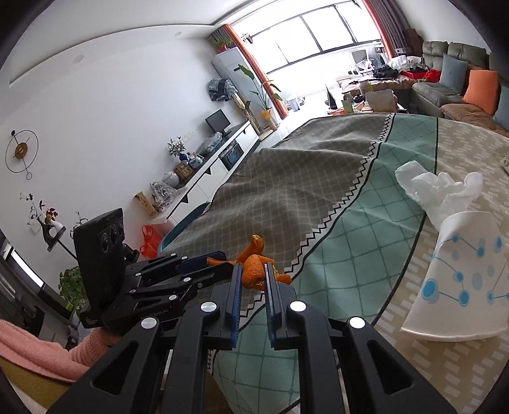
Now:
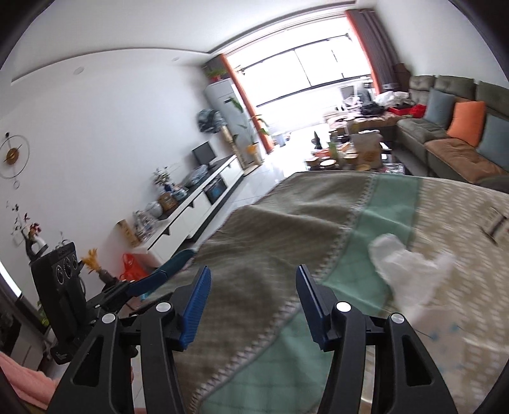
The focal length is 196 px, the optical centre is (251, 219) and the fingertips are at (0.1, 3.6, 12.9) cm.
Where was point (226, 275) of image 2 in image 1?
[245, 210]
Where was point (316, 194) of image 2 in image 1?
[334, 133]
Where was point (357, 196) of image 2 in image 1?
[375, 133]
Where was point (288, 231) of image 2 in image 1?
[309, 165]
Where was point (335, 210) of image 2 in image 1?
[356, 143]
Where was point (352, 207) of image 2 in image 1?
[372, 141]
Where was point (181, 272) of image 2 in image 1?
[198, 217]
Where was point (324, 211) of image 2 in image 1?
[344, 145]
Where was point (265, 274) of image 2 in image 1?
[288, 203]
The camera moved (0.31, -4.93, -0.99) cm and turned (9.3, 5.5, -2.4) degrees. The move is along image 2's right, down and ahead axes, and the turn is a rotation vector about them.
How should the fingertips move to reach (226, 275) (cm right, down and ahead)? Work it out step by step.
Same point in image 1: (245, 210)
Lens distortion: small
Without the rotation = (245, 210) rotated by (-9.3, -5.5, 2.4) degrees = (226, 241)
Disparity in y = 241 - 275 = -34 px
Pixels from centre = 241 - 219 = 22 px
Depth = (focal length * move down - pixels from centre * move ahead) / disparity = (196 * (-4.93) - 22 * (-0.99)) / (-34) = (-966.28 - (-21.78)) / (-34) = -944.5 / (-34) = 27.8 cm
Right of the camera: about -3.7 cm
Down from the camera: about 8.2 cm
Offset = (right, down, depth) - fingertips = (-3.7, 8.2, 27.8) - (0.1, 3.6, 12.9) = (-3.8, 4.6, 14.9) cm
Is that point where the fingertips would close? no
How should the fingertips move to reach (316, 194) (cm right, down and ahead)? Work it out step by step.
Same point in image 1: (334, 133)
Lens distortion: too large to triangulate
Depth: about 34.6 cm
Right of the camera: about 12.0 cm
Down from the camera: about -4.6 cm
Offset = (right, down, depth) - fingertips = (12.0, -4.6, 34.6) - (0.1, 3.6, 12.9) = (11.9, -8.2, 21.7) cm
Is that point where the fingertips would close? no
